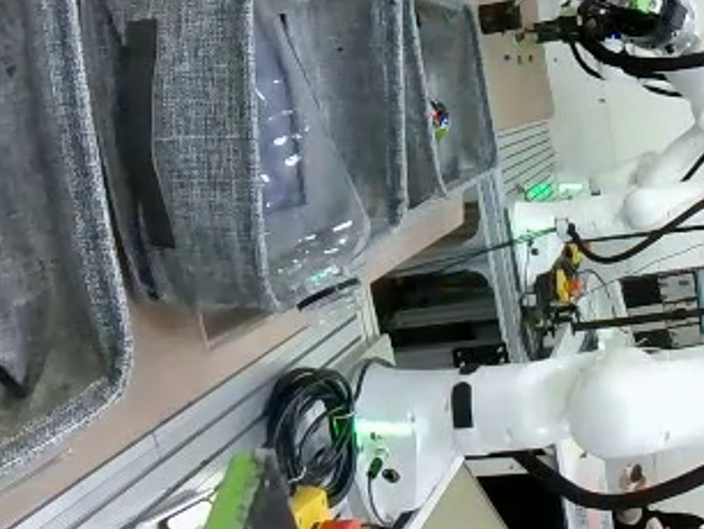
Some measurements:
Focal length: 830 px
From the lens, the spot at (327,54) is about 709 mm away.
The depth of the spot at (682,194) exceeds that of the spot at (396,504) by 938 mm.
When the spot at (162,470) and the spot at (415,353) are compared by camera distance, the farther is the spot at (415,353).
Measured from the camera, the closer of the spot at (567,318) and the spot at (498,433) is the spot at (498,433).
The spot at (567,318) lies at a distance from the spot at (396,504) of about 1481 mm.
